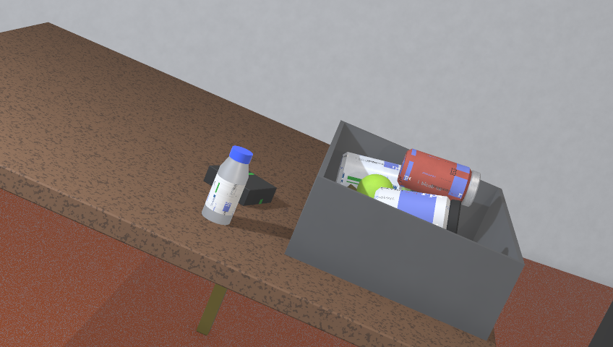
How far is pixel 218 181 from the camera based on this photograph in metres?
1.375

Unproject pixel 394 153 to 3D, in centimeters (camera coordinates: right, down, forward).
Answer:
(15.0, -3.4, 172.9)

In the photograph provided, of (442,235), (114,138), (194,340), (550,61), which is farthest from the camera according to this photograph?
(550,61)

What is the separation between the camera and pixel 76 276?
3214 mm

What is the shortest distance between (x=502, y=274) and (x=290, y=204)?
0.387 m

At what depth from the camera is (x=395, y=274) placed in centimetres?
136.8

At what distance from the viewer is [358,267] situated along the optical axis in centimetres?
137.1

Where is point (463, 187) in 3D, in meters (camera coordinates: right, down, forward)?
(0.246, 0.022, 1.589)

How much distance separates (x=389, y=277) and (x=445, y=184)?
0.274 m

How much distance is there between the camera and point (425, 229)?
1348mm

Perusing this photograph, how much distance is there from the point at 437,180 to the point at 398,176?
6.8 centimetres

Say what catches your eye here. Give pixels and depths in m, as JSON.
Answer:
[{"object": "bottle", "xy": [228, 186], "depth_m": 1.370}]

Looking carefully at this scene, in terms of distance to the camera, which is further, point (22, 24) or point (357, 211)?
point (22, 24)

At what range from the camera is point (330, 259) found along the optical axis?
1.373 meters

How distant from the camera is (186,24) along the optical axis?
15.802 ft

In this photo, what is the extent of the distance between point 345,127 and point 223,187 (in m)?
0.410

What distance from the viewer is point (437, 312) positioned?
137.4cm

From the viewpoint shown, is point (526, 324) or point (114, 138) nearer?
point (114, 138)
